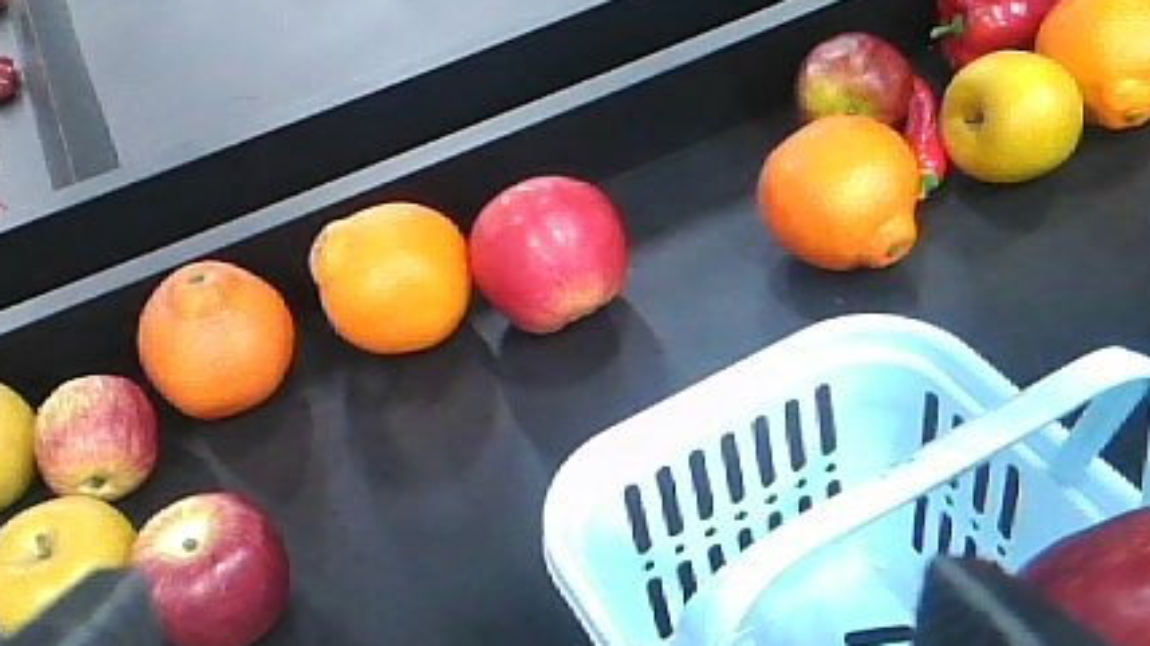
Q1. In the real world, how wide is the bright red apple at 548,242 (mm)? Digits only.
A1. 92

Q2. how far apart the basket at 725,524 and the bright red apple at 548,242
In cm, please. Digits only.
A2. 22.3

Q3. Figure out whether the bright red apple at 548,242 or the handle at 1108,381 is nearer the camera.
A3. handle

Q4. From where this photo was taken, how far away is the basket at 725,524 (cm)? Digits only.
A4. 60.0

